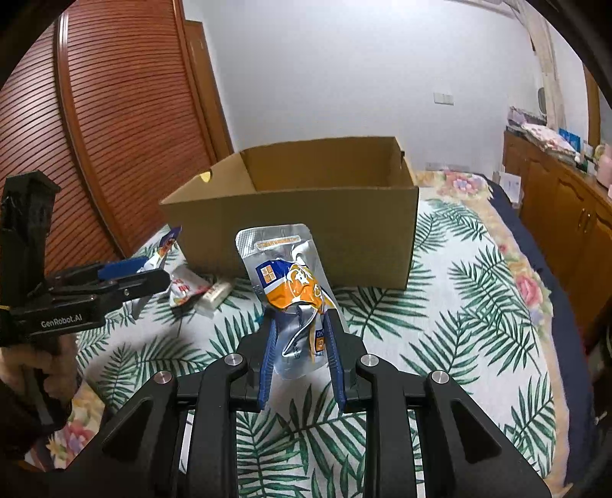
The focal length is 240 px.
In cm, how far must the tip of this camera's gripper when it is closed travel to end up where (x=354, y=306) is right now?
13.1

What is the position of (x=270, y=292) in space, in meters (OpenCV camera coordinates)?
(-0.013, 0.017, 0.105)

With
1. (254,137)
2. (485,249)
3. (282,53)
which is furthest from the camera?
(254,137)

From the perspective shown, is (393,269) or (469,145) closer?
(393,269)

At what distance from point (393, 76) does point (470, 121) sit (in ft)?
2.419

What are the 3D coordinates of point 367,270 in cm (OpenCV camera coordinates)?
(7.2, 1.7, 24.2)

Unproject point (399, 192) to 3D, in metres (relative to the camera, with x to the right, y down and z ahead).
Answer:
(0.082, -0.051, 0.177)

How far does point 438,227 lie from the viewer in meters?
0.325

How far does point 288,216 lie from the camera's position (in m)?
0.224

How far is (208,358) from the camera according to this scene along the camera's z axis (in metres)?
0.219

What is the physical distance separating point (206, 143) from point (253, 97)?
1.056 m

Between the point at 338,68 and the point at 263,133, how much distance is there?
0.914 metres

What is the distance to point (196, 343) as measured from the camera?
23.7cm

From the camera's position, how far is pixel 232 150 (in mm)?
2125

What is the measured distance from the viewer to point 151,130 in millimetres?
761

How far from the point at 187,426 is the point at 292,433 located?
9.7 centimetres

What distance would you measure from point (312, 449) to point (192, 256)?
28.6 cm

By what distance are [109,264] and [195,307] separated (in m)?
0.130

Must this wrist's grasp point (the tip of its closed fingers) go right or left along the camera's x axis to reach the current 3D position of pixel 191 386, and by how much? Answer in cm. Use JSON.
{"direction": "left", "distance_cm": 3.8}

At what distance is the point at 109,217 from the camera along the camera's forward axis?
650 mm

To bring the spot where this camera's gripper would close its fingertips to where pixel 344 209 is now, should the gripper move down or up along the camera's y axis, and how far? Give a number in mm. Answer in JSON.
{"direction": "up", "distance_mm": 76}

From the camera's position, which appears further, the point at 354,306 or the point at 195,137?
the point at 195,137

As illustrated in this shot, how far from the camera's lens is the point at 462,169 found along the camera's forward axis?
5.272 feet

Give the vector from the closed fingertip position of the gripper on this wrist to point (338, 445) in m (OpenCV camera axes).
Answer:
(0.029, 0.110, 0.006)

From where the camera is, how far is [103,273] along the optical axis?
0.170 m

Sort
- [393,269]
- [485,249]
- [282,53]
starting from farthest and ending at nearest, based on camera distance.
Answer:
1. [282,53]
2. [485,249]
3. [393,269]

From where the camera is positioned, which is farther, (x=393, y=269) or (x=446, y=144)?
(x=446, y=144)
